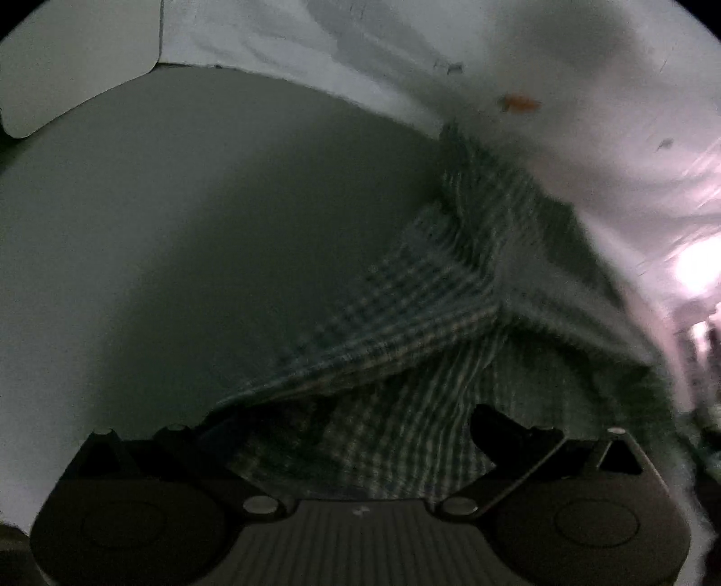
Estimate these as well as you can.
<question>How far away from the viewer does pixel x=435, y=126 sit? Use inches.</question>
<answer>21.2 in</answer>
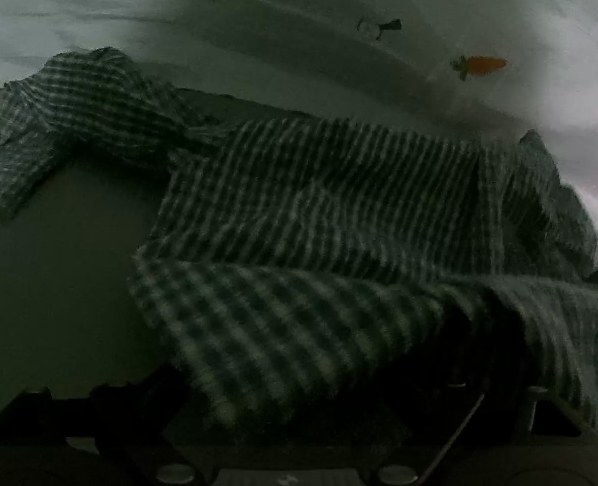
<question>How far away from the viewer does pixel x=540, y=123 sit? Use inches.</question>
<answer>16.5 in</answer>
